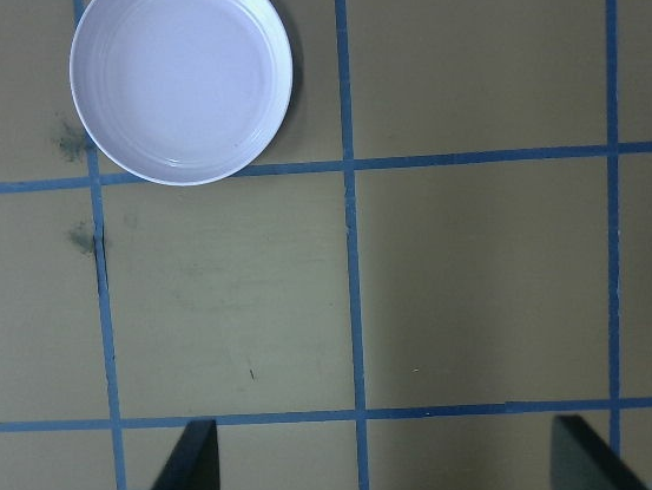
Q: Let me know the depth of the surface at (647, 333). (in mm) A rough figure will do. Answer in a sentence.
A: From where the picture was taken, the surface at (647, 333) is about 505 mm away.
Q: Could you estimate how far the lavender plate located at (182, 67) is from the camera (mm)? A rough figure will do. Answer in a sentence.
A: The range from the camera to the lavender plate located at (182, 67) is 502 mm.
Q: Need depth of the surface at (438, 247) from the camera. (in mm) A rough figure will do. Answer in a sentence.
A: The surface at (438, 247) appears at a camera distance of 509 mm.
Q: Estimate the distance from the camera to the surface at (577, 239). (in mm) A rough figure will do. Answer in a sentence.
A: Measured from the camera, the surface at (577, 239) is 499 mm away.
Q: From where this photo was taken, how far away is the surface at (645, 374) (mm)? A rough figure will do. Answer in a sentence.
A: The range from the camera to the surface at (645, 374) is 510 mm.
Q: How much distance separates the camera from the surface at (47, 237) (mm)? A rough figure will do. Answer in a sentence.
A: The surface at (47, 237) appears at a camera distance of 533 mm.
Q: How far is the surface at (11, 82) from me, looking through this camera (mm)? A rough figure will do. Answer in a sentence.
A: The surface at (11, 82) has a depth from the camera of 518 mm.
